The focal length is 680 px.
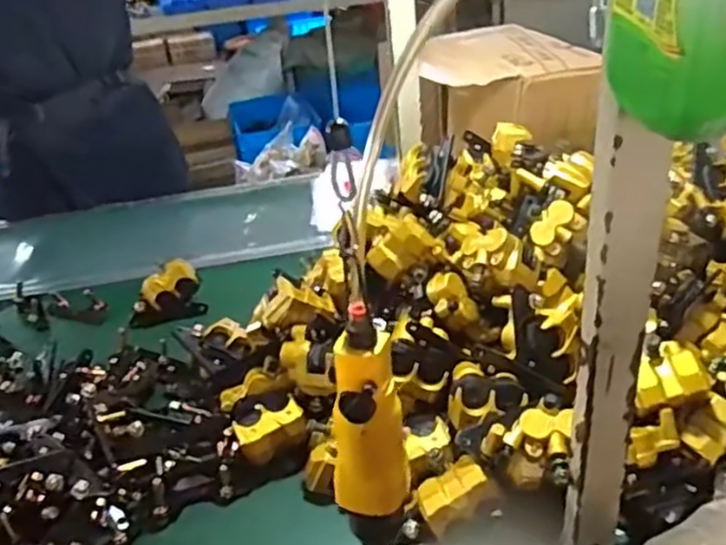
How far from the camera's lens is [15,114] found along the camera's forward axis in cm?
128.7

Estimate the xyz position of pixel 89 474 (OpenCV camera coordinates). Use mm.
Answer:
(-276, 204, 694)

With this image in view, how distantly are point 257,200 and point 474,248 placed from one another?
0.823 metres

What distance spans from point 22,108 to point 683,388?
4.014ft

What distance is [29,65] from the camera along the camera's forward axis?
1.275 m

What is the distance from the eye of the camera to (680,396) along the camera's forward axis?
631mm

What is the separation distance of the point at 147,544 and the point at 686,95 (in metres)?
0.624

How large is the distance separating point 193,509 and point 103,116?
0.965 m

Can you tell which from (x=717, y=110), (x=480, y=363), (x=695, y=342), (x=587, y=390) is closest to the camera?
(x=717, y=110)

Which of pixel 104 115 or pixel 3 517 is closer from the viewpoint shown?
pixel 3 517

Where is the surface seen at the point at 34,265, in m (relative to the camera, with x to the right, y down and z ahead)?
(-0.582, -0.011, 1.226)

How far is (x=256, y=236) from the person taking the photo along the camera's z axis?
1488 mm

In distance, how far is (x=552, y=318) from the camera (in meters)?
0.684

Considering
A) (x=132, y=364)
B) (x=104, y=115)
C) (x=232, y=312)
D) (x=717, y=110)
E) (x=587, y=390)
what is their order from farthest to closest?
(x=104, y=115), (x=232, y=312), (x=132, y=364), (x=587, y=390), (x=717, y=110)

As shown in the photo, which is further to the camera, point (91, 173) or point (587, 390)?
point (91, 173)

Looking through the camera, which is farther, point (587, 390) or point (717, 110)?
point (587, 390)

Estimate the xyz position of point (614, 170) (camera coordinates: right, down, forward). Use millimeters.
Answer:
(154, -62, 411)

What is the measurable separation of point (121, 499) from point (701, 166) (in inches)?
35.39

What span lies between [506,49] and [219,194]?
0.644 meters

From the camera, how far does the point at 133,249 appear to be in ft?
4.475

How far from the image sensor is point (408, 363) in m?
0.726

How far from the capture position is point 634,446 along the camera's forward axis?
605 millimetres

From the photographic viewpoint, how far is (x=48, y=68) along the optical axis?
1.300 m
